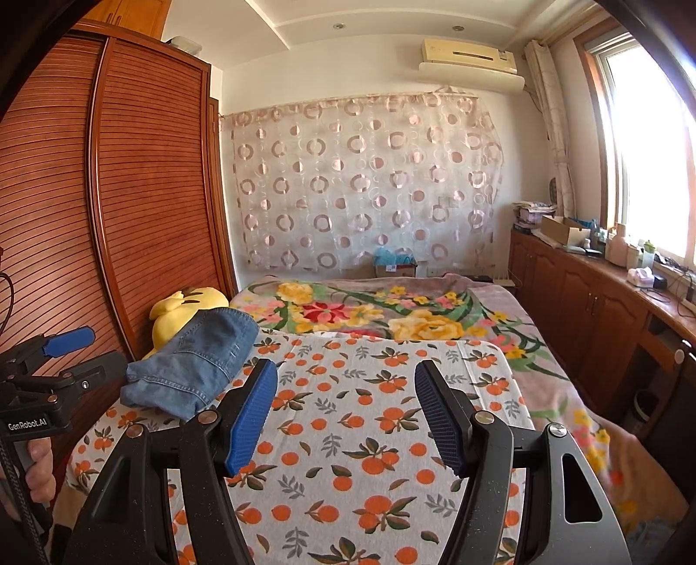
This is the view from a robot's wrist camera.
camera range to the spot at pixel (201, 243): 1.16 metres
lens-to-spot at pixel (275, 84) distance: 1.66 metres
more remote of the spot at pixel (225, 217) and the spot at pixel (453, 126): the spot at pixel (225, 217)
